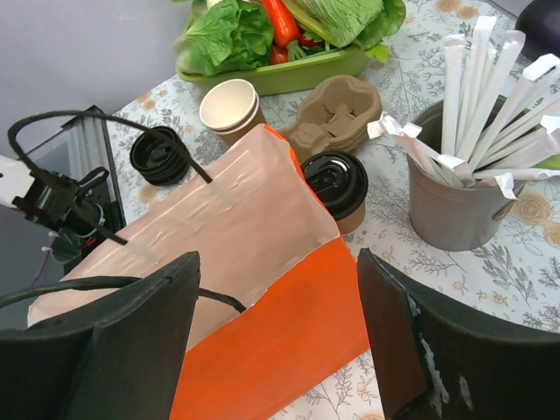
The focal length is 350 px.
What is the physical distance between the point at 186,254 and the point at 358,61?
1.627 ft

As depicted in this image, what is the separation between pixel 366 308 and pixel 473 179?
211 mm

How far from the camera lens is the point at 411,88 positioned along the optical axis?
539mm

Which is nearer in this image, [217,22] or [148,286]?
[148,286]

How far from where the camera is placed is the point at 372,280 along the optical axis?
127mm

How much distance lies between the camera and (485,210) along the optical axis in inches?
12.66

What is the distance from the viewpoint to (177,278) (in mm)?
118

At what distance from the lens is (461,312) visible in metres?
0.083

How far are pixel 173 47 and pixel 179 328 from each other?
58.2 centimetres

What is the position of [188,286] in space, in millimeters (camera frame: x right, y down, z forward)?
(-34, 29, 132)

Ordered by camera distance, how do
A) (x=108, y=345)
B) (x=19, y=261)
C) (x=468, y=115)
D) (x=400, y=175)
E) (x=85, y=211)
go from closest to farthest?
1. (x=108, y=345)
2. (x=468, y=115)
3. (x=400, y=175)
4. (x=85, y=211)
5. (x=19, y=261)

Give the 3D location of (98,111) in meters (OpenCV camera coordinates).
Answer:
(-0.414, -0.224, 0.800)

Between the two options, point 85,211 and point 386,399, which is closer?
point 386,399

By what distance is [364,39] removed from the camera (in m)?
0.481

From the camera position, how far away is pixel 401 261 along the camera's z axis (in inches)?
17.10

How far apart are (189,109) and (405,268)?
1.630ft

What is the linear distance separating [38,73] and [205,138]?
37.4cm

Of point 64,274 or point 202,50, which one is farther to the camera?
point 64,274

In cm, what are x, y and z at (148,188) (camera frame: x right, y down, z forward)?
(-23.7, -3.9, 63.4)

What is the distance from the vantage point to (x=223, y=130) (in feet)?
1.614

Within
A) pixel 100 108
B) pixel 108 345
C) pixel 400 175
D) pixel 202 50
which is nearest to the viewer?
pixel 108 345

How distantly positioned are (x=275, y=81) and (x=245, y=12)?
0.357 feet

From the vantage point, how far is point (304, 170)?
0.416m
